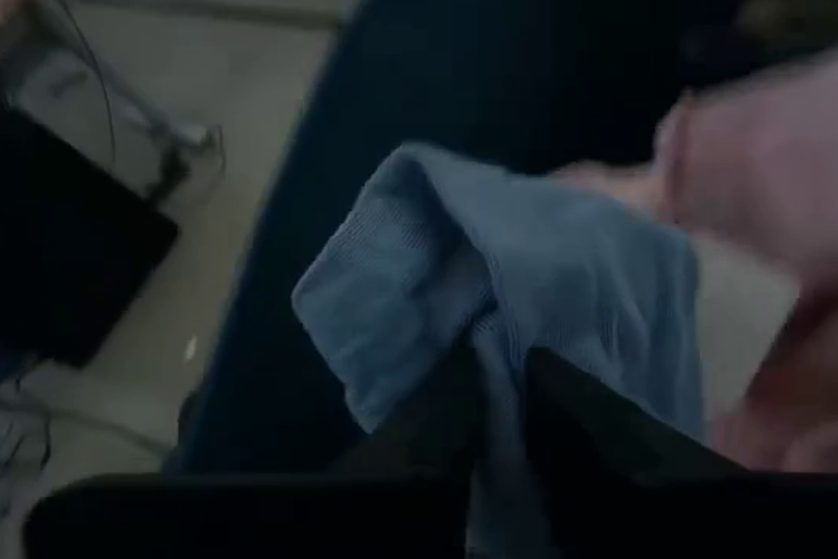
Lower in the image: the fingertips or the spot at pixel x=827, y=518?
The spot at pixel x=827, y=518

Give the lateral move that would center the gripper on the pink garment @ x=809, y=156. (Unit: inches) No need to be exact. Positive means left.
-4

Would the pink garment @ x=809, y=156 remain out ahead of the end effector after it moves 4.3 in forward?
Nope

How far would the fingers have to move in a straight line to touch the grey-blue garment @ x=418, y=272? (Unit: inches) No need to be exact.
1

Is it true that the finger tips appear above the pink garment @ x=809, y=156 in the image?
Nope

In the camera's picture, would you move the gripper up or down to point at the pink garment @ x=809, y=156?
up

